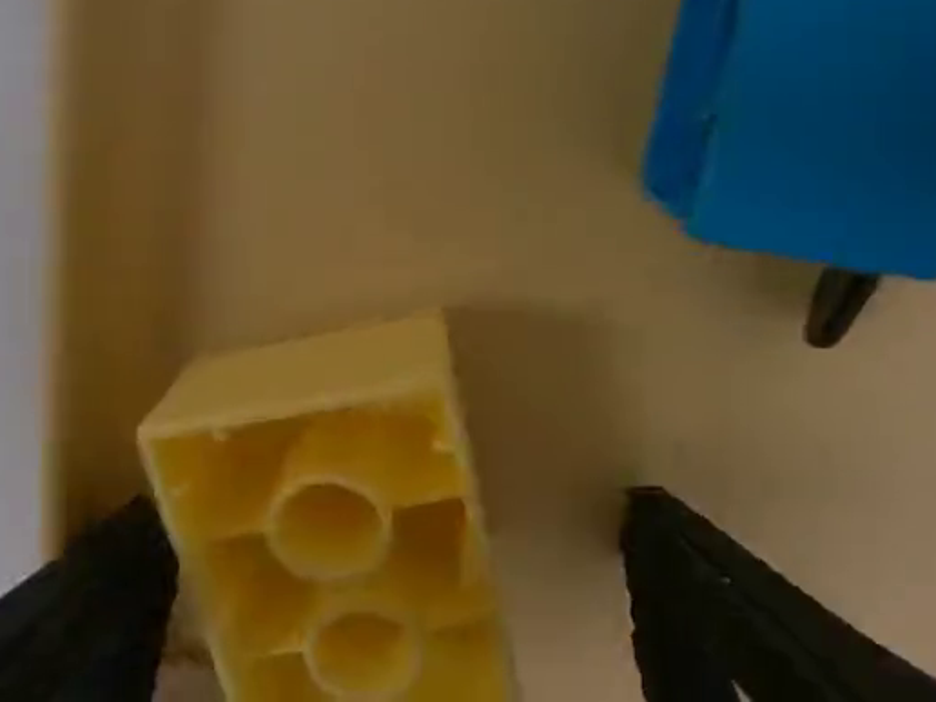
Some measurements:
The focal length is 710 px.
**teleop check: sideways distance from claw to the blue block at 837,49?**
3.4 centimeters to the right

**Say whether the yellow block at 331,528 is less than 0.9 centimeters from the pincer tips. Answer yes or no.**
no

